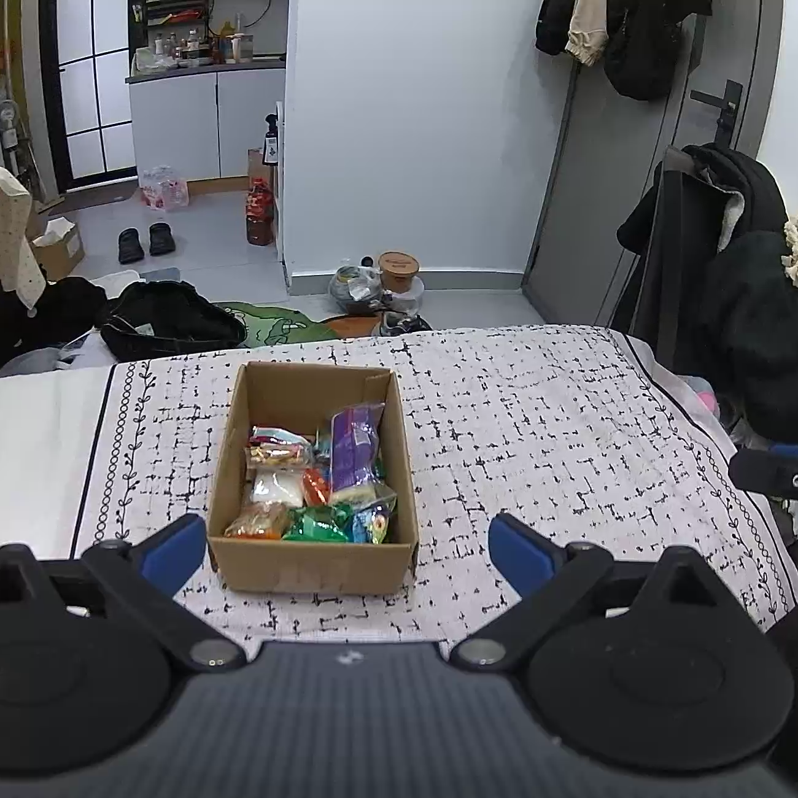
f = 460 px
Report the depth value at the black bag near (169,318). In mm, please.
1140mm
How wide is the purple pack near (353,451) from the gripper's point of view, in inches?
1.8in
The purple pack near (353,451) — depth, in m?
0.426m
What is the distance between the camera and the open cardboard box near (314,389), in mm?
475mm
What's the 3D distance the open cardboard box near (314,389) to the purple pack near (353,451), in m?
0.088m
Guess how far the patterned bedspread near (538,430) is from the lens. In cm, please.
52.9cm
